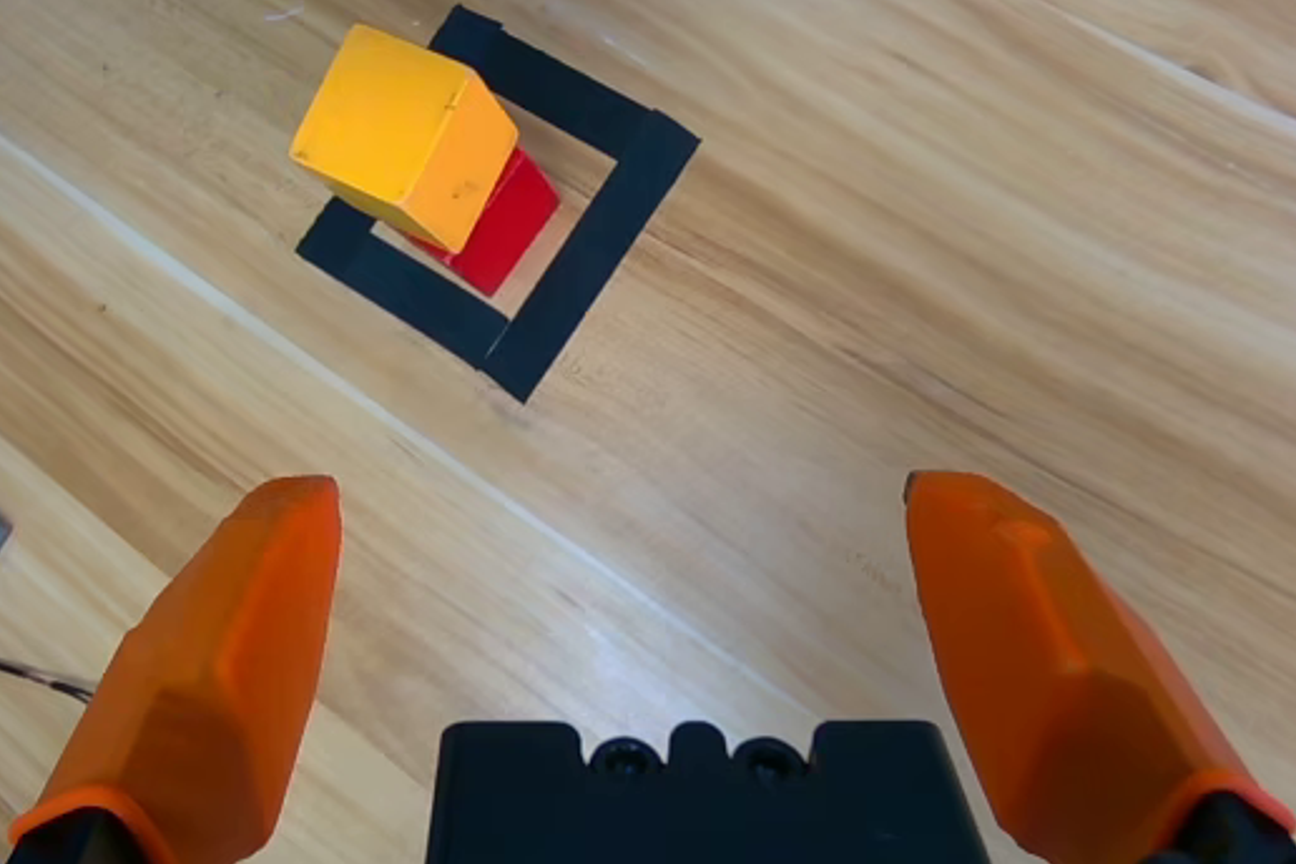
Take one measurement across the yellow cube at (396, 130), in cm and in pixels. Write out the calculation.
Actual size ≈ 5.4 cm
Opposite edges: (316, 90), (498, 181)
Size in the image = √((498 − 316)² + (181 − 90)²) = 203 px
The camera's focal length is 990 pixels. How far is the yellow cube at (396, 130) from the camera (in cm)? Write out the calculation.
Distance from the camera = focal length × actual size / size in the image = 990 × 5.4 / 203 = 26.3 cm
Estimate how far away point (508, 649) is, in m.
0.312
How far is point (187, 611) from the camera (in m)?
0.107
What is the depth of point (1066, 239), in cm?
28.7
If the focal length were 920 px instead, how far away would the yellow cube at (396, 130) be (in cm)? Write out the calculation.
Distance from the camera = focal length × actual size / size in the image = 920 × 5.4 / 203 = 24.5 cm
